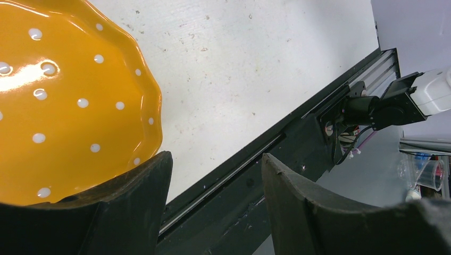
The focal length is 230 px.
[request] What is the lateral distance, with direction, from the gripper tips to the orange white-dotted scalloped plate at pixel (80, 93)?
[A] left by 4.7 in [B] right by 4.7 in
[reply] [A] left by 4.7 in
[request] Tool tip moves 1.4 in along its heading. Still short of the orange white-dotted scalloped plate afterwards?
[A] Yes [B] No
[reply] [A] Yes
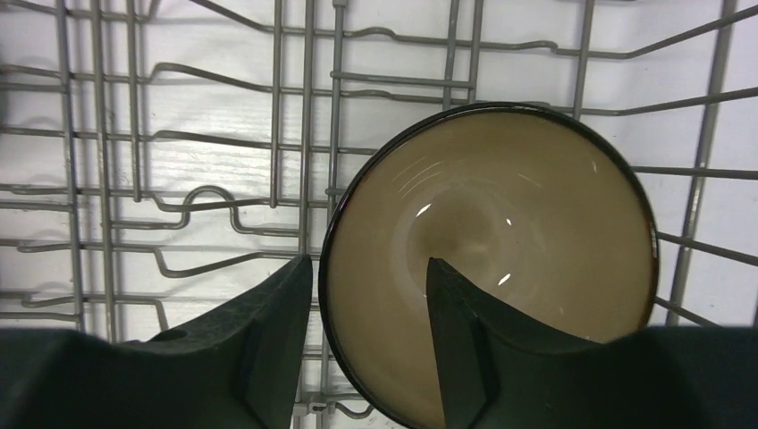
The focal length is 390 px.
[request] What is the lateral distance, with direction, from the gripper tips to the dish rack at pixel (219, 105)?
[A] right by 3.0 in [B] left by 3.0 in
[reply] [B] left by 3.0 in
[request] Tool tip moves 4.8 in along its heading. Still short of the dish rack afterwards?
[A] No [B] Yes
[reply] [A] No
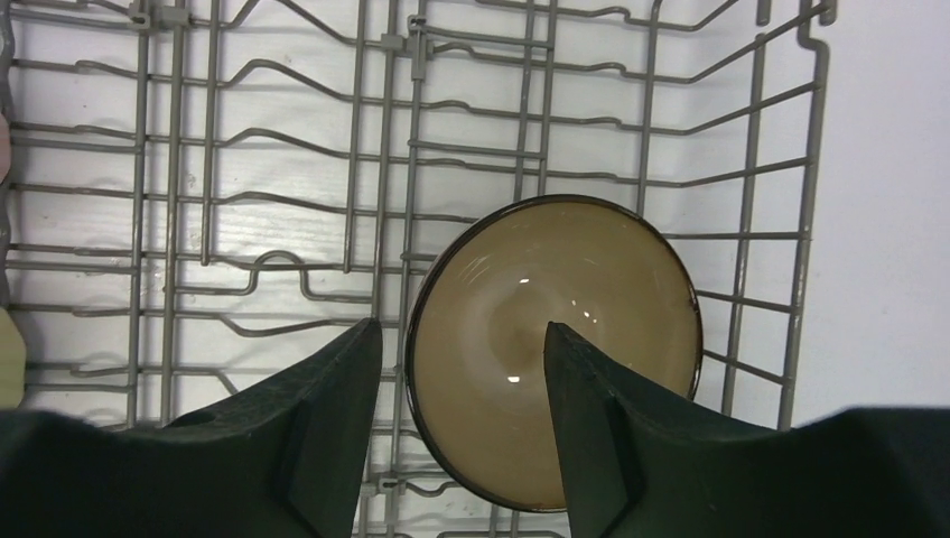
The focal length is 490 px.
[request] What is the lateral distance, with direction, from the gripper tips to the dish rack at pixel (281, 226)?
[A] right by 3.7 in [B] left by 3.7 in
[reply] [B] left by 3.7 in
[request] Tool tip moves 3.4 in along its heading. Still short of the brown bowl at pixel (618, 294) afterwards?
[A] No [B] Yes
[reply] [A] No
